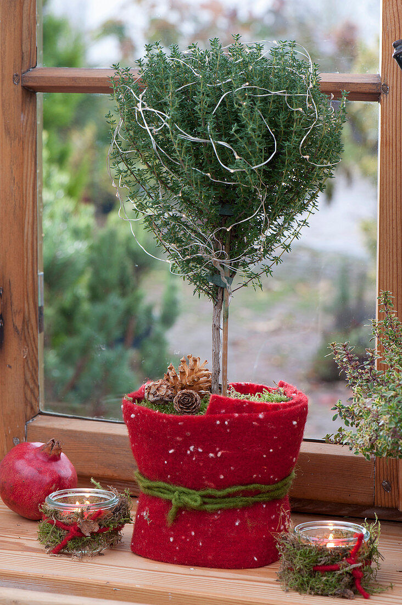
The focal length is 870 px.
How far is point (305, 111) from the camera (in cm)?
91.9
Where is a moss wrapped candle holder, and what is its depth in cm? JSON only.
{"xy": [330, 558], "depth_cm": 87.0}
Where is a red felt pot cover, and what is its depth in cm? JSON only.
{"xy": [215, 467], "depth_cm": 90.5}
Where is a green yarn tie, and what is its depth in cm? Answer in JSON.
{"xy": [213, 495], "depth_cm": 91.2}
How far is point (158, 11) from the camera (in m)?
1.252
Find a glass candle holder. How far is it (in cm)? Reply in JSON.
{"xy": [330, 533], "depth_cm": 92.9}
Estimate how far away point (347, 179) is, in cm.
123.1
